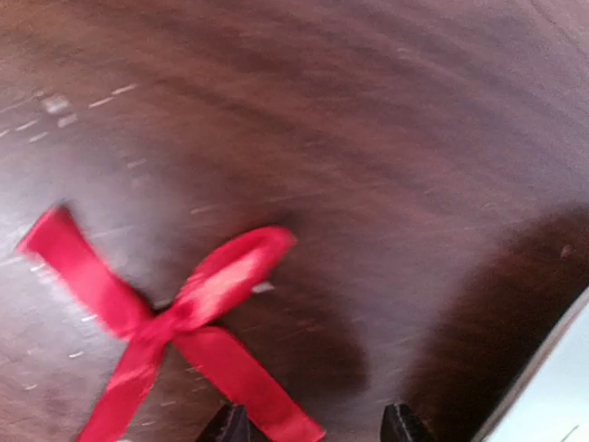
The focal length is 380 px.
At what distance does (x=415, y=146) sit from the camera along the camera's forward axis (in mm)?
90

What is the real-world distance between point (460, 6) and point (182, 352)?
11.7cm

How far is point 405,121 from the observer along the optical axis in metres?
0.088

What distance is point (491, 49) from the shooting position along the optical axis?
0.089 metres

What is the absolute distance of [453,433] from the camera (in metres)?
0.114

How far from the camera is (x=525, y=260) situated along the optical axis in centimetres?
10.5

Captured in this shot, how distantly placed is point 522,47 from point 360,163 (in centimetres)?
6.5

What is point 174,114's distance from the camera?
0.078 meters

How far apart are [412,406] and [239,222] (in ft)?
0.261

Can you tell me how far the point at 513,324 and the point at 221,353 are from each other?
0.307 feet

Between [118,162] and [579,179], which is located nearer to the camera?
[118,162]

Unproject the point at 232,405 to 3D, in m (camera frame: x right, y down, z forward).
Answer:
(-0.017, 0.048, 0.090)

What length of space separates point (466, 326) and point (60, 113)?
12.4 cm

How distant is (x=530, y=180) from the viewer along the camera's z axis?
99 mm

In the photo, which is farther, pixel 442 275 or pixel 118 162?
pixel 442 275

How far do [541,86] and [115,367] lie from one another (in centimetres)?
14.7

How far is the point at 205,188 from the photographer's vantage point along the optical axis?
0.270ft

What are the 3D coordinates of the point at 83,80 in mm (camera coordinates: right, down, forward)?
(-48, -31, 72)

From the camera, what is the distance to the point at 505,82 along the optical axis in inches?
3.62

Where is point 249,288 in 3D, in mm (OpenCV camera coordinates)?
(-11, 16, 87)

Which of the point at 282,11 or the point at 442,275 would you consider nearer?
the point at 282,11
